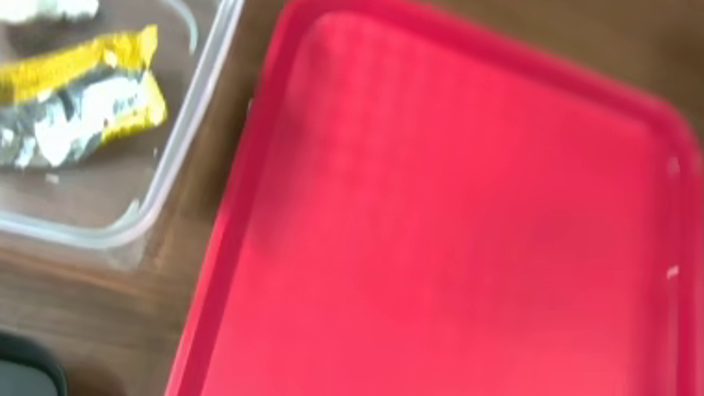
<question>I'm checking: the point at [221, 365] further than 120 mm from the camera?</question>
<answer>Yes</answer>
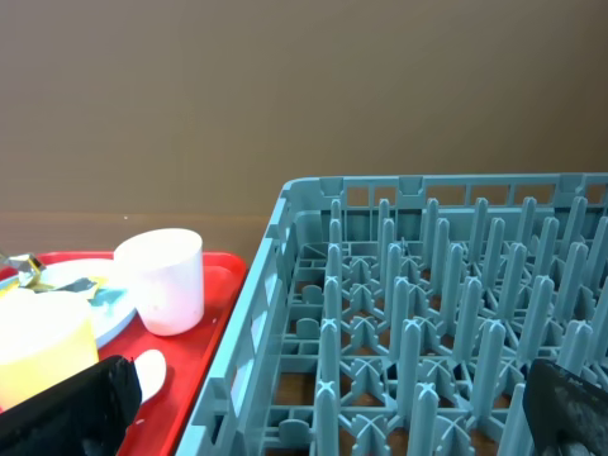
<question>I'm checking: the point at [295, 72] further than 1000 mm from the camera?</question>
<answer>No</answer>
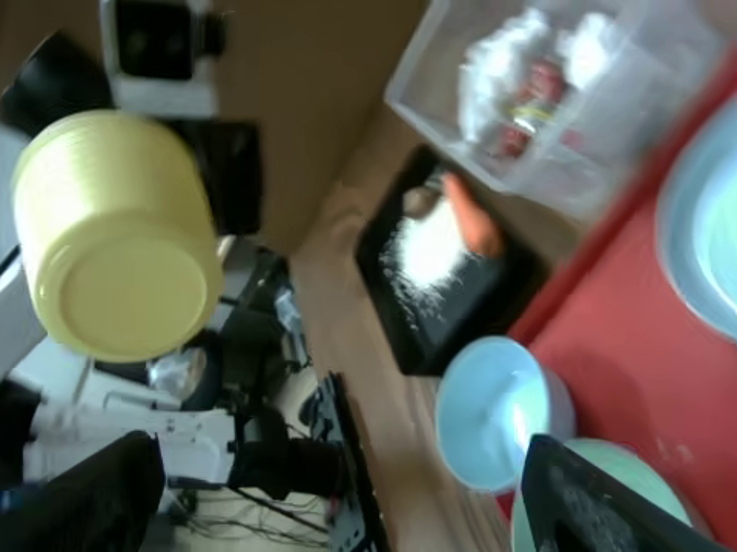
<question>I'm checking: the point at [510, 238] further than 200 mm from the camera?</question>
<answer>Yes</answer>
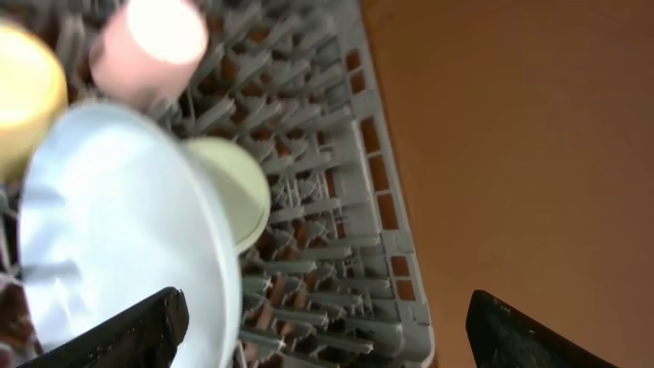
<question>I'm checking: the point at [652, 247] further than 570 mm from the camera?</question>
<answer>No</answer>
